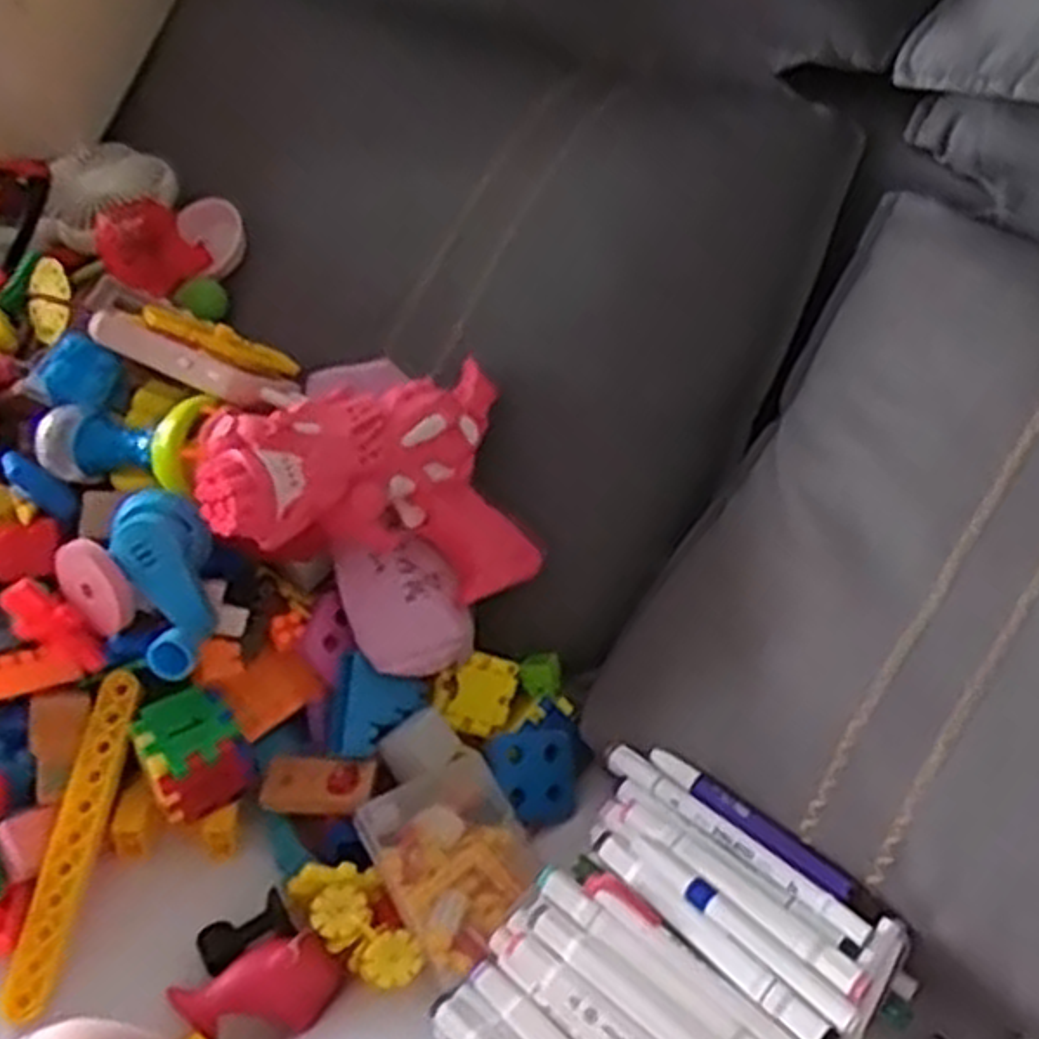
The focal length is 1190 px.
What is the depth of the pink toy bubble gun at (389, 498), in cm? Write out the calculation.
Edge pixels: (192, 485), (489, 423)
Actual span across the view ≈ 17.6 cm
Apparent span = √((489 - 192)² + (485 - 423)²) = 303 px
Distance = focal length · actual span / apparent span = 1190 · 17.6 / 303 = 69.1 cm
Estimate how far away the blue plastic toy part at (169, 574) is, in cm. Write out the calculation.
Edge pixels: (129, 495), (190, 675)
Actual span across the view ≈ 10.4 cm
Apparent span = √((190 - 129)² + (675 - 495)²) = 190 px
Distance = focal length · actual span / apparent span = 1190 · 10.4 / 190 = 65.1 cm
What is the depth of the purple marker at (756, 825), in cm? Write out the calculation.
Edge pixels: (652, 748), (883, 916)
Actual span across the view ≈ 14.8 cm
Apparent span = √((883 - 652)² + (916 - 748)²) = 286 px
Distance = focal length · actual span / apparent span = 1190 · 14.8 / 286 = 61.6 cm
